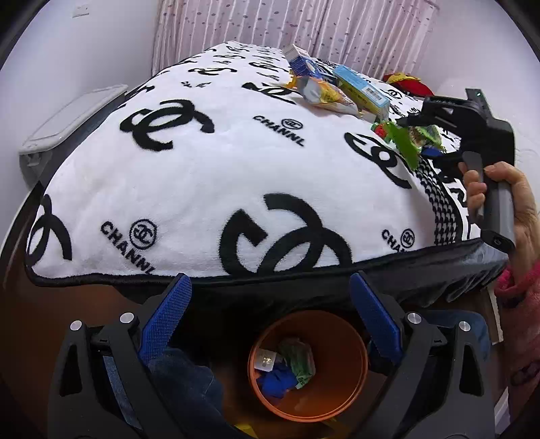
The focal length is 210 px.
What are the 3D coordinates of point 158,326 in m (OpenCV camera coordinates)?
(-0.048, 0.045, 0.070)

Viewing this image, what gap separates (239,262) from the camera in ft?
0.53

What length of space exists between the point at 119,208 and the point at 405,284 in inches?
16.64

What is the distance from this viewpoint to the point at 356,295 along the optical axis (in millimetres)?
100

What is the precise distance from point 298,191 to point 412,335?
0.15 m

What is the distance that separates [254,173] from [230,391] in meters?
0.59

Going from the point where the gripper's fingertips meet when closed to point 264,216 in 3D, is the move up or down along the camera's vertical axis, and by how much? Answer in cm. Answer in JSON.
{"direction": "up", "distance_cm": 3.7}

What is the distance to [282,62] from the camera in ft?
2.15

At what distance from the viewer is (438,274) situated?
0.30m

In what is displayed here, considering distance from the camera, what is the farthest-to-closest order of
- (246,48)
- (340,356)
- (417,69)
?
(417,69) → (246,48) → (340,356)

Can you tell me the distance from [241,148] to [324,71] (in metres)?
0.84

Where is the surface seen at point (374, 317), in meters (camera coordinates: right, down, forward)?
(0.047, 0.045, 0.080)

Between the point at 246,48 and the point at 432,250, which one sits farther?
the point at 246,48

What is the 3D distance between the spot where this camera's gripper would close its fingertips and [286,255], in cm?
4.1

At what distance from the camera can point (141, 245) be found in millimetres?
147

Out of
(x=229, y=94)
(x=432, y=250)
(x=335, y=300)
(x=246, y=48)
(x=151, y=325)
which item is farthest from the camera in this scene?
(x=246, y=48)

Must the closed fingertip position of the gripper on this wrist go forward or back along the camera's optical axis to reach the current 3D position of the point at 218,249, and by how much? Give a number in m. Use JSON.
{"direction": "forward", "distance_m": 0.028}

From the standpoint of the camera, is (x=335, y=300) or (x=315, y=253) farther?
(x=335, y=300)

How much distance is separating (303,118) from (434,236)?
239 millimetres

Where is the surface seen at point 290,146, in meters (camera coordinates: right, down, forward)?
(0.019, -0.074, 0.201)

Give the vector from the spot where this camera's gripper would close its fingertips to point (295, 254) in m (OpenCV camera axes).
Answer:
(0.020, -0.006, 0.041)

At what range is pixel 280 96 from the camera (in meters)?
0.28

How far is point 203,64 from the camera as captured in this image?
42.5 cm

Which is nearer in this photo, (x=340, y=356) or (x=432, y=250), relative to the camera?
(x=432, y=250)

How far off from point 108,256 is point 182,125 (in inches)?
6.00

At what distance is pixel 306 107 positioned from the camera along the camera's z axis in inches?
10.91

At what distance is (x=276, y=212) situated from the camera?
0.564ft
